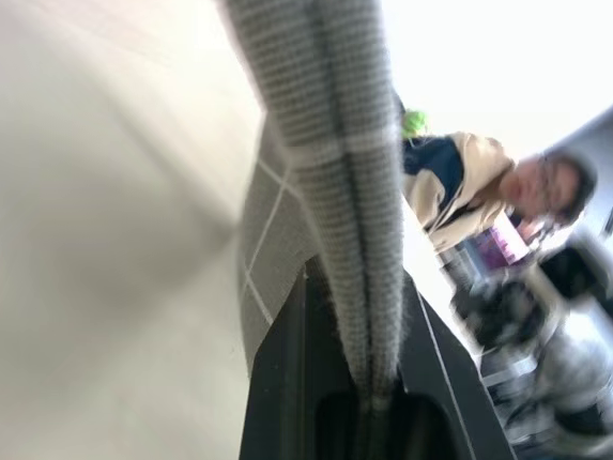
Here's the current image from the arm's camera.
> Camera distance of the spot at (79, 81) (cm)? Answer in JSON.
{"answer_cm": 18.0}
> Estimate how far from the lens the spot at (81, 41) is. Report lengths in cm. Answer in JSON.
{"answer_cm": 19.0}
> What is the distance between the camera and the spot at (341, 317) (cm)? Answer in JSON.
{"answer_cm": 6.1}
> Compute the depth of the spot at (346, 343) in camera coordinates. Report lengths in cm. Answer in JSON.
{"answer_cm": 6.1}
